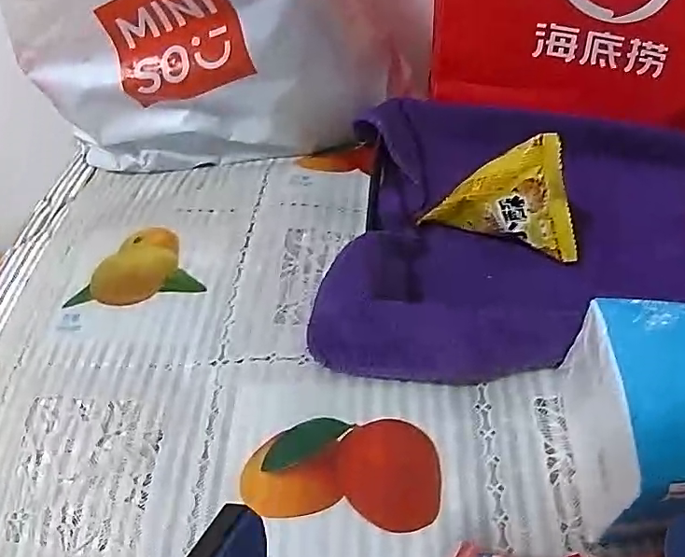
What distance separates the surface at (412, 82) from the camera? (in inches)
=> 17.7 inches.
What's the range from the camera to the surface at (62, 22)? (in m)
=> 0.321 metres.
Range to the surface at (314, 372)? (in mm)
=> 261 millimetres.
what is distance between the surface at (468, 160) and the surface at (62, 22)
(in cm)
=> 29.7 centimetres.
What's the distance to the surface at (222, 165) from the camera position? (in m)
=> 0.408 metres.
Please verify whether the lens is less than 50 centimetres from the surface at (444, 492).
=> Yes.
